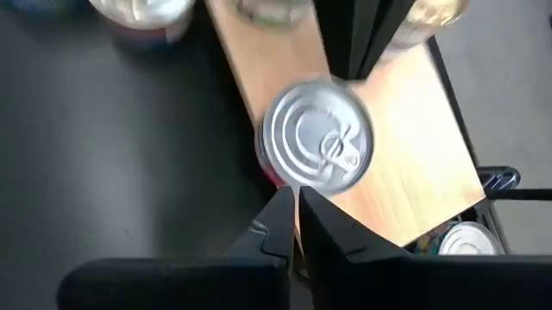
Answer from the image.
How far back from the lens is point column 489, row 247? I need it in centimetres.
About 29 centimeters from the camera.
camera to point column 34, row 90 distance pls
I need it in centimetres.
Roughly 21 centimeters from the viewpoint.
Taking depth into account, what's the distance between point column 404, row 114 and point column 219, row 142? I need it in centimetres.
It comes to 17 centimeters.
How far into the scene is point column 71, row 121, counting from the camera? I need it in centimetres.
It's roughly 22 centimeters from the lens.
If you measured from the camera, would point column 326, row 284 or point column 134, row 58 be closer?
point column 326, row 284
how far away is point column 219, row 142 from the camera in this shot
I need it in centimetres.
Depth: 25 centimeters.
